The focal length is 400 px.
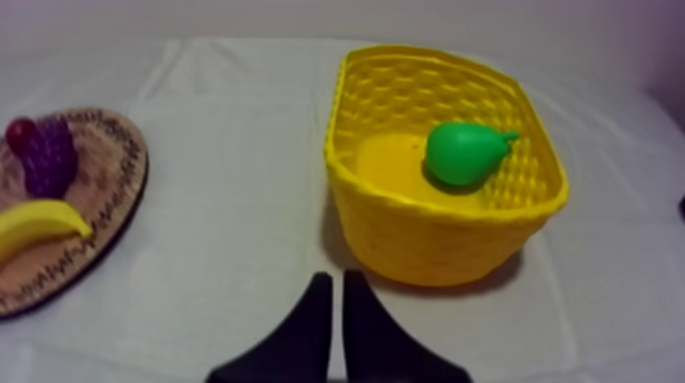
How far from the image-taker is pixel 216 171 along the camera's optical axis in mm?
377

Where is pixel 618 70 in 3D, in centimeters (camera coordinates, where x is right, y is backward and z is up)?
(54.1, -65.1, 25.1)

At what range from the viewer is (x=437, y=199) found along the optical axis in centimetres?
37.5

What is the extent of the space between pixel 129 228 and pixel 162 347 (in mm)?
124

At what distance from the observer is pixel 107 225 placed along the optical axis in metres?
0.30

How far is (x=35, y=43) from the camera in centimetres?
53.8

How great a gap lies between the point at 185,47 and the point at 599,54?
2.472ft

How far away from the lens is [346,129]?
1.233 feet

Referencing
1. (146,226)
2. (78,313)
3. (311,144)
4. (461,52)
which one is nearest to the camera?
(78,313)

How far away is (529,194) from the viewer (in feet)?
1.00

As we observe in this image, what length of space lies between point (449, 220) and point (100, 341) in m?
0.26

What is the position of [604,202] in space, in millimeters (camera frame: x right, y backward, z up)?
(299, -404, -11)

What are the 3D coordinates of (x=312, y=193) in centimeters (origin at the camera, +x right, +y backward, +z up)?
(-3.8, -36.9, 0.0)

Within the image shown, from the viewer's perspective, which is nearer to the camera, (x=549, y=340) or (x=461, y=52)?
(x=549, y=340)

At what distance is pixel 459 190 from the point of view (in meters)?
0.39

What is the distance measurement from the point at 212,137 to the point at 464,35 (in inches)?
17.57

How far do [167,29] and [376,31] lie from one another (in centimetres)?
35.2

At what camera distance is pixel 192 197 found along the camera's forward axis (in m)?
0.35

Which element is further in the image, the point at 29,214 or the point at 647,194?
the point at 647,194

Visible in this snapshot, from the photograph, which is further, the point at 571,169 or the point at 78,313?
the point at 571,169

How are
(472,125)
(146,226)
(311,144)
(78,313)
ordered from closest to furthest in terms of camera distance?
1. (78,313)
2. (146,226)
3. (472,125)
4. (311,144)

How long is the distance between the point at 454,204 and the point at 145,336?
0.29 metres

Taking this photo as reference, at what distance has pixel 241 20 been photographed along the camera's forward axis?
1.899 feet
